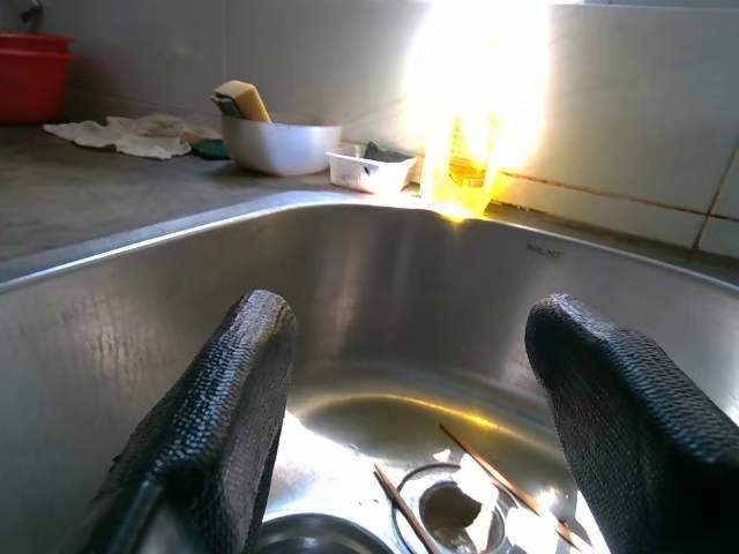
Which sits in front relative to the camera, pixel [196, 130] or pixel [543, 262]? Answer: Pixel [543, 262].
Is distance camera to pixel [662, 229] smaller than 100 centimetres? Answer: Yes.
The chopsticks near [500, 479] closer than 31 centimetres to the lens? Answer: No.
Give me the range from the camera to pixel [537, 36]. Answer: 42.3 centimetres.
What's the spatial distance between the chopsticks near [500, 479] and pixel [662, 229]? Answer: 26.7 centimetres.
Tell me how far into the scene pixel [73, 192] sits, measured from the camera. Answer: 36.0 centimetres.
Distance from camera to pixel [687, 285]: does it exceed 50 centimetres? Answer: No.
